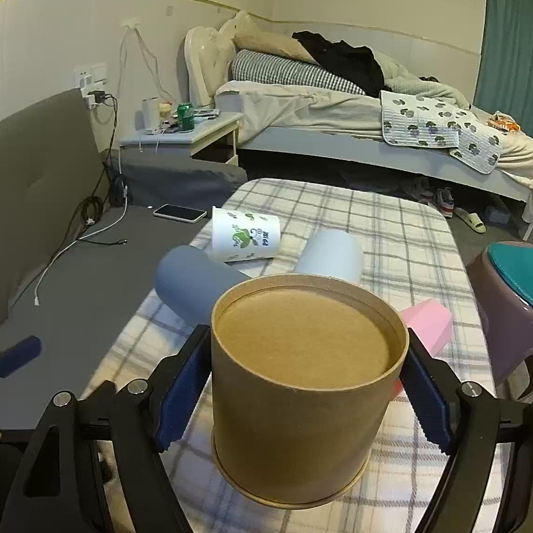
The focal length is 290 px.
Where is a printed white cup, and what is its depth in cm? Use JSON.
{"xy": [241, 234], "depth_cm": 32.2}
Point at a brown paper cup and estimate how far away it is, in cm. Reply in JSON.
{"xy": [309, 353], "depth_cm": 9.8}
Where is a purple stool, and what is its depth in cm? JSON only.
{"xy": [517, 330], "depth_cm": 39.7}
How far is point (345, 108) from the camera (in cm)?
127.9
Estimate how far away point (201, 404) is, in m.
0.209
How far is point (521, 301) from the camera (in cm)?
39.5
